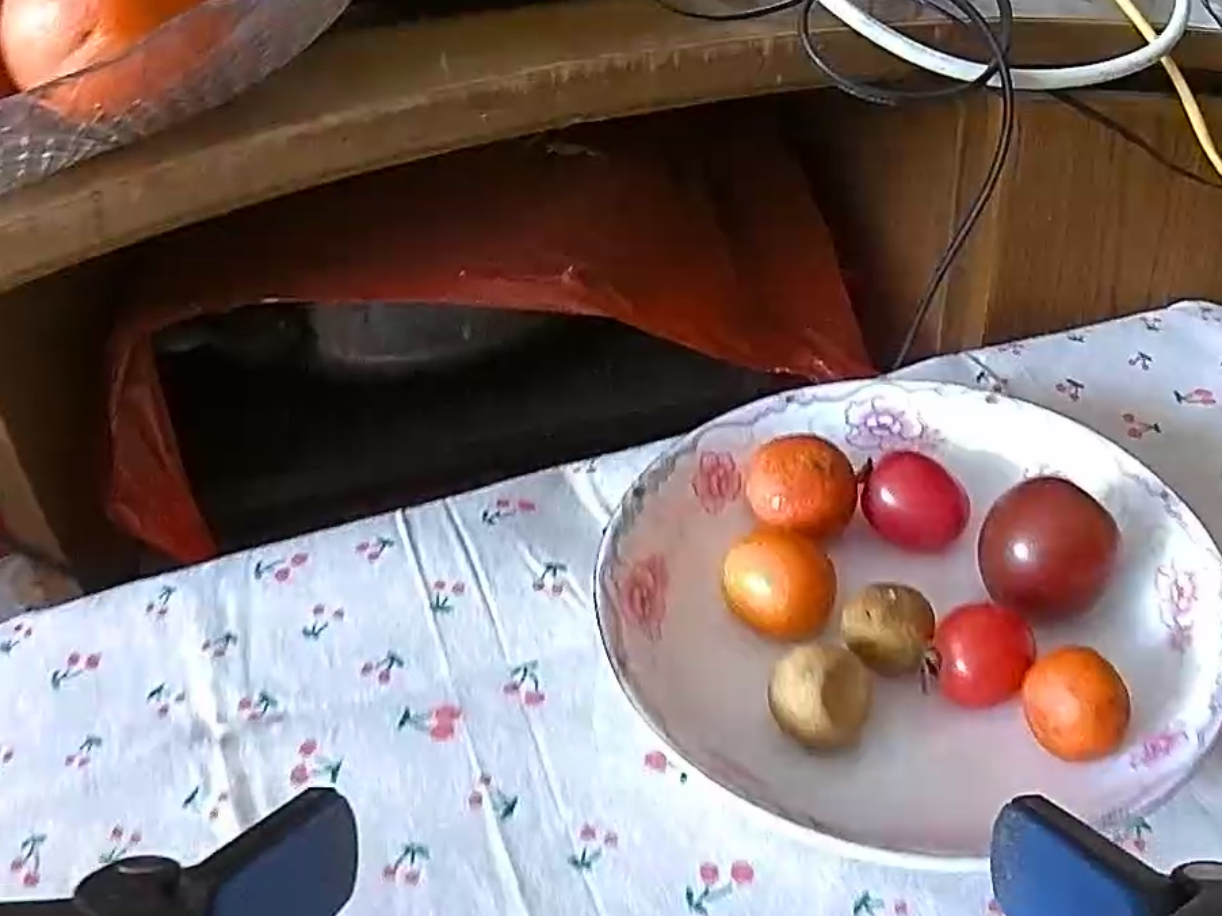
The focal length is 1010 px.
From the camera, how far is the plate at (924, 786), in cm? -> 24.9 cm
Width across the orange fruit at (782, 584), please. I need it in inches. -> 1.3 in
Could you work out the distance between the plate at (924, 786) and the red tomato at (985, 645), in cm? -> 4.0 cm
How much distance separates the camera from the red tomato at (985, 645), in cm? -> 25.4 cm
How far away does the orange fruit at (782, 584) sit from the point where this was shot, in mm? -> 276 mm
